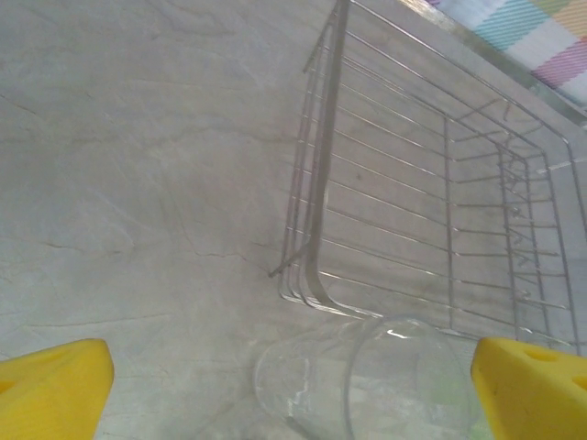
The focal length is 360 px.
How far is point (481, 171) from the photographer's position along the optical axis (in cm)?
51.0

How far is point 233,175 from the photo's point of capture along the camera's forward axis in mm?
325

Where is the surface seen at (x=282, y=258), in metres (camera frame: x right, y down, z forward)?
(-0.005, 0.033, 0.325)

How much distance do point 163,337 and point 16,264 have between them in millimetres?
107

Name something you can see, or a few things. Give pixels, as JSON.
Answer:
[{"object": "clear cup", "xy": [367, 379]}]

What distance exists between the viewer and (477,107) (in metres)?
0.554

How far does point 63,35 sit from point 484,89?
0.584 meters

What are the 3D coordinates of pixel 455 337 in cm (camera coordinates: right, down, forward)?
(18.5, 12.9, 39.6)

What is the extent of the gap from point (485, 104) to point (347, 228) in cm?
37.5

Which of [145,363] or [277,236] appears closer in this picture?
[145,363]

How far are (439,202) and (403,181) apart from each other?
6.2cm

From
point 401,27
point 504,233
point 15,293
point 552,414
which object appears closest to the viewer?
point 552,414

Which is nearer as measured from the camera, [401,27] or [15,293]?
[15,293]

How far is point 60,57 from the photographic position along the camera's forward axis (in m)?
0.282

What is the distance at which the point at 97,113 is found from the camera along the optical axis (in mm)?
284

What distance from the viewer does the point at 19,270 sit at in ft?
0.763

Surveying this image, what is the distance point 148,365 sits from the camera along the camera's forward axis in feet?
0.827

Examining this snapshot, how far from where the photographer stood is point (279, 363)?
0.296 m
